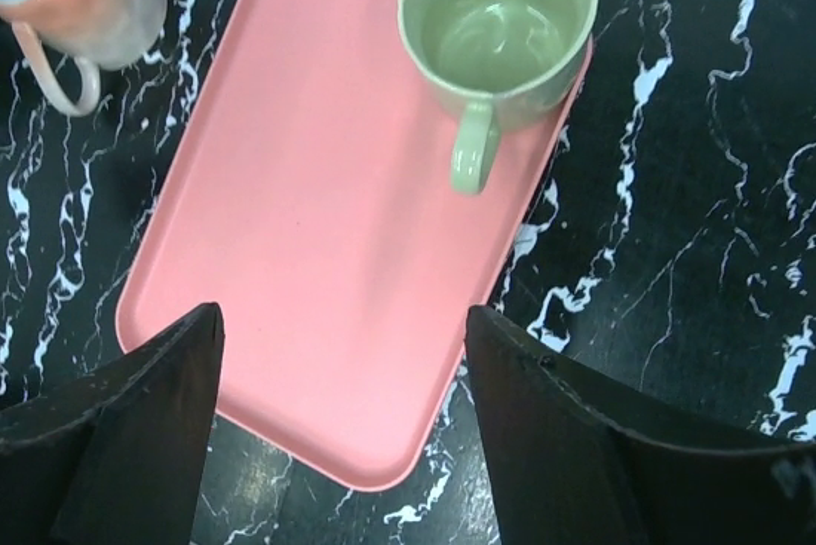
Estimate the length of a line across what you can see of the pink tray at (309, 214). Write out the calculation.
Actual size: about 21.9 cm
Edges: (184, 137), (498, 271)
Apparent size = sqrt((498 - 184)^2 + (271 - 137)^2) = 341 px
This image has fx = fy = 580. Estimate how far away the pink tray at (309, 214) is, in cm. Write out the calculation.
Distance = focal length * actual size / apparent size = 580 * 21.9 / 341 = 37.2 cm
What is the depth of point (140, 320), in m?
0.394
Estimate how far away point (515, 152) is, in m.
0.332
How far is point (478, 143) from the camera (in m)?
0.261
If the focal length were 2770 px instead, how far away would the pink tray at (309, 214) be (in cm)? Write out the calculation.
Distance = focal length * actual size / apparent size = 2770 * 21.9 / 341 = 177.9 cm
